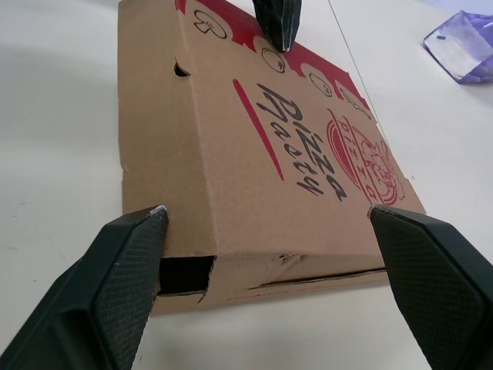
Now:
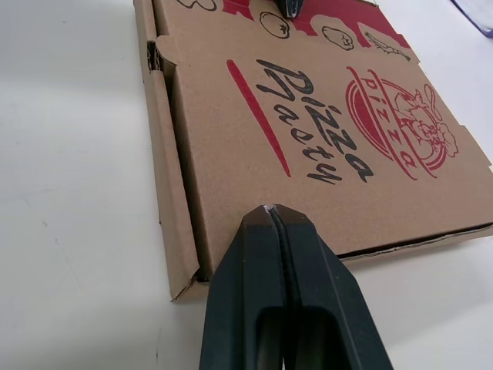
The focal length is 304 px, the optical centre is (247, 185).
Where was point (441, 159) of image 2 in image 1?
[394, 199]
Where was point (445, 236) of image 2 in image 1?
hidden
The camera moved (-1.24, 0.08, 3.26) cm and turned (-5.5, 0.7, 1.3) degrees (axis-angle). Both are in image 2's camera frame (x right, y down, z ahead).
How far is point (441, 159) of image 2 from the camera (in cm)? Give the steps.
Same point in image 1: (394, 199)
Lens distortion: small
Corrected for the turn = (394, 199) rotated by (5.5, -0.7, -1.3) degrees = (389, 167)
Shift in x = 389 - 441 = -52 px
Pixels from centre = 389 - 247 = 142 px
Depth = (focal length × move right - pixels from centre × move ahead) / shift = (304 × (-1.24) - 142 × 3.26) / (-52) = (-376.96 - 462.92) / (-52) = -839.88 / (-52) = 16.2 cm
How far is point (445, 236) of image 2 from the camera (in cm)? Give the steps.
Same point in image 1: hidden, so can't triangulate
Depth ≈ 14.8 cm
